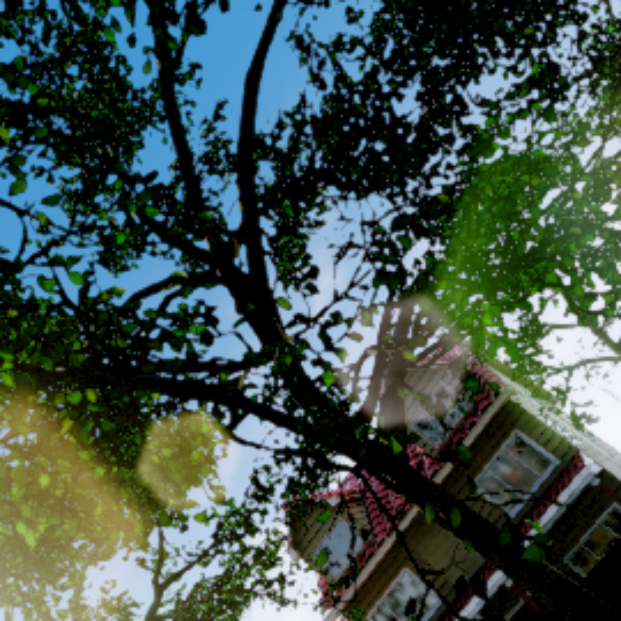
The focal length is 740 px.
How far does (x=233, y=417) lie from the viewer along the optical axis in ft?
26.9

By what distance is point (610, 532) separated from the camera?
18206 mm

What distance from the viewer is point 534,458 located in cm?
1928

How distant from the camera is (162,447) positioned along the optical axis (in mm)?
8541

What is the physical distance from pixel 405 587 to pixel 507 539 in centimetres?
1707

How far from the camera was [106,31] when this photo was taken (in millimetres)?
8019

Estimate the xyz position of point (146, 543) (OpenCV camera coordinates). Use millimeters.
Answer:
(-1889, 2705, 8021)

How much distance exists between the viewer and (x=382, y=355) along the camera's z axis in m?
12.0

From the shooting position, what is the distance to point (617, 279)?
1021cm

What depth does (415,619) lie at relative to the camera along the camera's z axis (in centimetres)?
466

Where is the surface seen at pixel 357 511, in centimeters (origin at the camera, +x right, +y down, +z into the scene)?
(140, 623, 2171)

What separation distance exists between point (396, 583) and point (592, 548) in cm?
538

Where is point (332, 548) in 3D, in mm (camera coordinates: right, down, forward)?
(629, 7277, 21337)

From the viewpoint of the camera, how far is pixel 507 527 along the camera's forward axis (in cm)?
451
